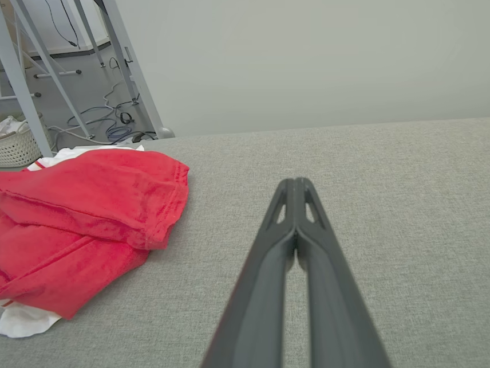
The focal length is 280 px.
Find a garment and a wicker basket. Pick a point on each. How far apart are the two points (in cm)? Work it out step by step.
Garment: pixel (90, 210), depth ≈ 24.6 cm
Wicker basket: pixel (11, 151), depth ≈ 107.6 cm
Difference across the image ≈ 92.6 cm
Depth difference = 107.6 - 24.6 = 83.0 cm
Distance = √(difference across the image² + depth difference²) = √(92.6² + 83.0²) = 124.4 cm
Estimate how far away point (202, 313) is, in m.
0.227
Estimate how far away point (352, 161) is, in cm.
36.5
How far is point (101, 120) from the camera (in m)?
1.447
